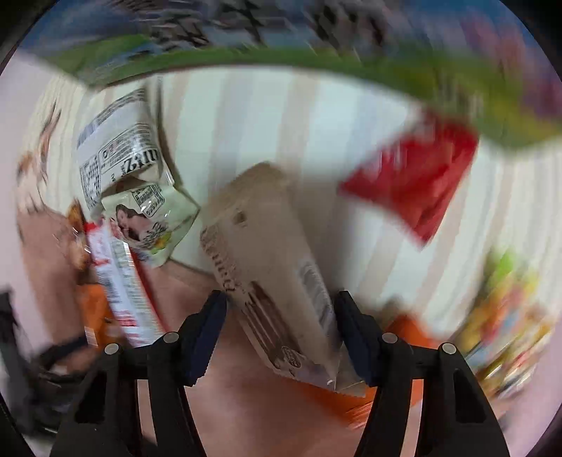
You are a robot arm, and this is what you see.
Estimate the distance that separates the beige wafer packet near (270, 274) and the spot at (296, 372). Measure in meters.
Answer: I'd say 0.058 metres.
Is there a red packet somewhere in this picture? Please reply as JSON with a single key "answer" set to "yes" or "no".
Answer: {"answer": "yes"}
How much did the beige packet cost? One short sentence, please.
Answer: The photo doesn't show what the beige packet cost.
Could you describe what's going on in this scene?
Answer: Two black gripper fingers are positioned around a beige packet lying on a striped and brownish surface. Other small packets and wrappers in silver, red, orange and mixed colors are scattered around it. A larger object with a green edge and a dark, blurry pattern runs across the top of the view.
